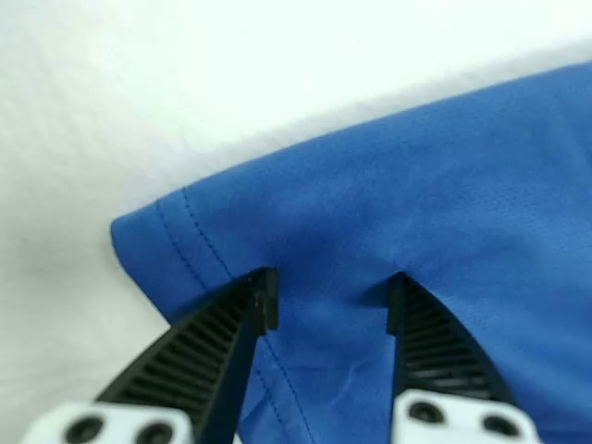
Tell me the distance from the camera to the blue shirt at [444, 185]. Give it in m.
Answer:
0.114 m
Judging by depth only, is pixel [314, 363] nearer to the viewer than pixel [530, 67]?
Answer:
nope
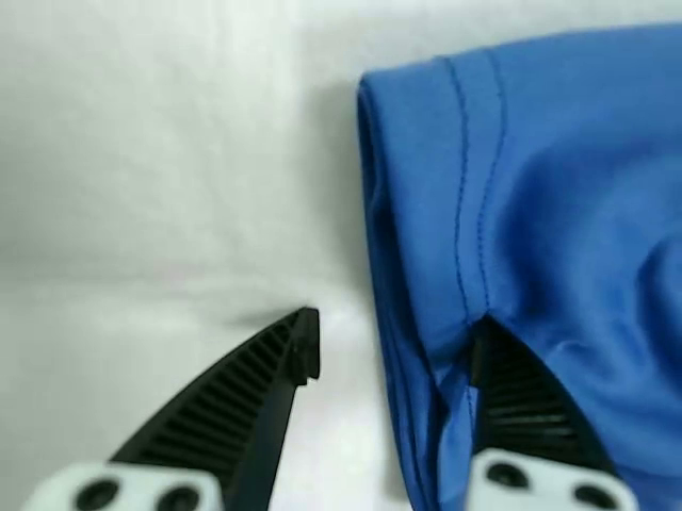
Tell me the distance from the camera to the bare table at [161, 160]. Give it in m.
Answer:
0.110 m
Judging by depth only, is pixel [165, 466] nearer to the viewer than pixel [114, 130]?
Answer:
yep
